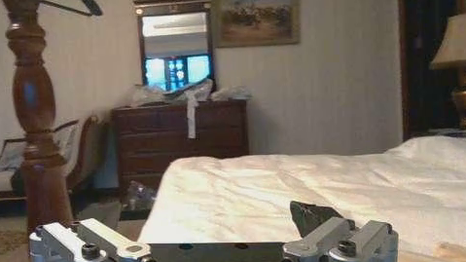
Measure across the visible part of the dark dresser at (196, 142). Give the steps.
Actual span ≈ 114.5 cm
Edges: (117, 152), (247, 137)
Span in pixels = √((247 − 117)² + (152 − 137)²) = 131 px
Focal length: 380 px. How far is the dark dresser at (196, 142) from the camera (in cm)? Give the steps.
Depth = focal length × actual span / span in pixels = 380 × 114.5 / 131 = 332.1 cm
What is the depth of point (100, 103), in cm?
383.5
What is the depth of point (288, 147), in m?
3.825
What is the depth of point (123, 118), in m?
3.342
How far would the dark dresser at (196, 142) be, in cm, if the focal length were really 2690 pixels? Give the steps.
Depth = focal length × actual span / span in pixels = 2690 × 114.5 / 131 = 2351.2 cm
